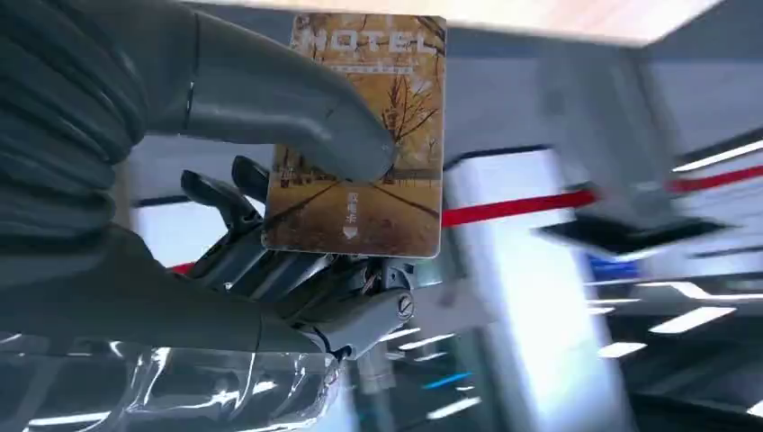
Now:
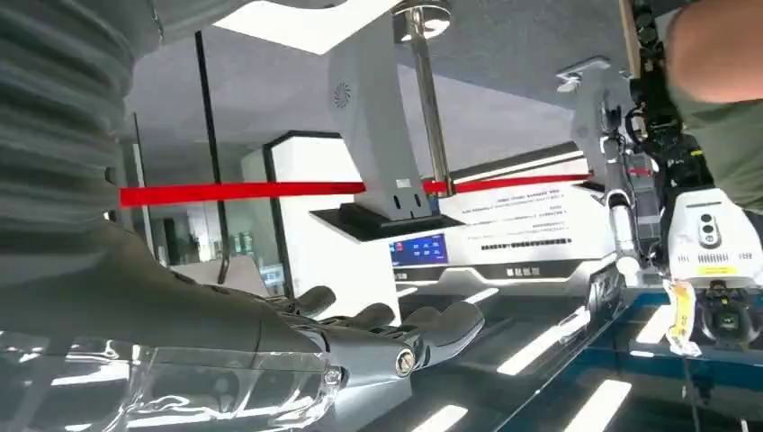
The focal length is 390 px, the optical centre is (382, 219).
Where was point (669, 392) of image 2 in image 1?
out of view
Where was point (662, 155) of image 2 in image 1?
out of view
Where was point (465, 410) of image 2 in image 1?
out of view
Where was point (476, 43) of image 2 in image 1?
hidden
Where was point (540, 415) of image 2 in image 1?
out of view
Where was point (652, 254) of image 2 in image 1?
out of view
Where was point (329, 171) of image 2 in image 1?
[506, 187]
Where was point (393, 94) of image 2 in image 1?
[618, 90]
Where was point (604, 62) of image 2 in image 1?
out of view
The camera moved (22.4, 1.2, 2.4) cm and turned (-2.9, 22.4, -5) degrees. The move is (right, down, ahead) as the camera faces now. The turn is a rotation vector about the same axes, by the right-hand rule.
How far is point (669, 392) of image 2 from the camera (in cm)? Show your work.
In image 1: out of view, so can't triangulate
Depth by eye ≈ 309.6 cm
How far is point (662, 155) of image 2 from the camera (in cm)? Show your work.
In image 1: out of view, so can't triangulate
Depth by eye ≈ 157.9 cm
